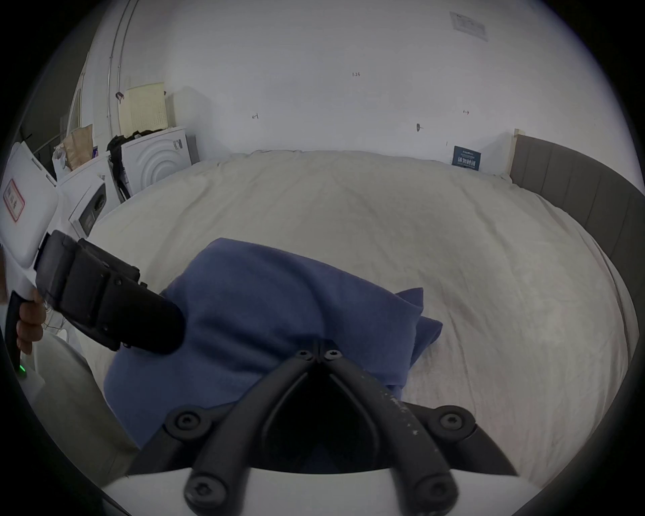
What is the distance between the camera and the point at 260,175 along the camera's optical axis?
475 mm

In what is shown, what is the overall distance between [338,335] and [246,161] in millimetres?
860

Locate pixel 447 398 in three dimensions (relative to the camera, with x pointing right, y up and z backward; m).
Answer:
(0.084, -0.094, -0.086)

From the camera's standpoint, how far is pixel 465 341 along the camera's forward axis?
116 mm

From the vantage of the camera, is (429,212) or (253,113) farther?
(253,113)

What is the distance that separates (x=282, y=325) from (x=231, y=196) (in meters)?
0.345

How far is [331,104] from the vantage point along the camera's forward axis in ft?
2.706

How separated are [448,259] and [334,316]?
0.528 feet

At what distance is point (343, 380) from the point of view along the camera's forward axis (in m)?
0.067

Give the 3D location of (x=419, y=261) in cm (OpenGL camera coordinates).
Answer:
(10.6, -0.3, -19.2)

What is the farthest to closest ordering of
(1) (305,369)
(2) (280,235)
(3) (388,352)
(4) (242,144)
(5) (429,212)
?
(4) (242,144)
(5) (429,212)
(2) (280,235)
(3) (388,352)
(1) (305,369)

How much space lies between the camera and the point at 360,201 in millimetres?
311

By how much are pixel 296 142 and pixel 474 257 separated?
1.132 meters

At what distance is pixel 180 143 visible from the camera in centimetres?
97.4

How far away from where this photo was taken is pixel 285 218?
0.892 feet

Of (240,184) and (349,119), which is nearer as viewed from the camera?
(240,184)

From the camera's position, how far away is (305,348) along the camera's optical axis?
9.7 centimetres

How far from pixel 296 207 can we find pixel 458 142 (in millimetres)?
1044

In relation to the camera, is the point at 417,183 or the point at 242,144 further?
the point at 242,144

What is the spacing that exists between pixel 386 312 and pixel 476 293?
11.8 centimetres

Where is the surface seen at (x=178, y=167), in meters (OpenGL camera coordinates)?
(-1.057, 0.667, -1.029)

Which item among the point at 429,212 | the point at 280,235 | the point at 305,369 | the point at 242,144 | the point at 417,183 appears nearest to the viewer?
the point at 305,369

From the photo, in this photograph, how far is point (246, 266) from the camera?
0.131 m
